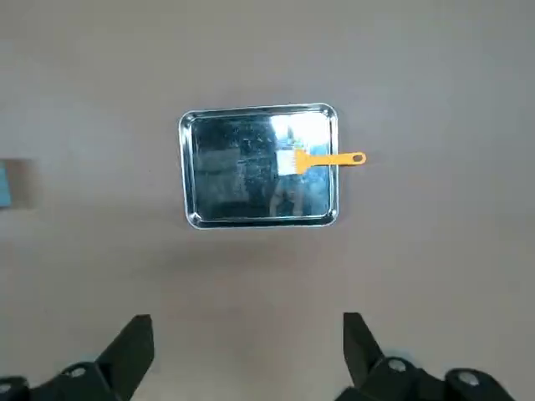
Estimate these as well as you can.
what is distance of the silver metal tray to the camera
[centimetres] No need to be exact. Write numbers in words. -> fifty-seven centimetres
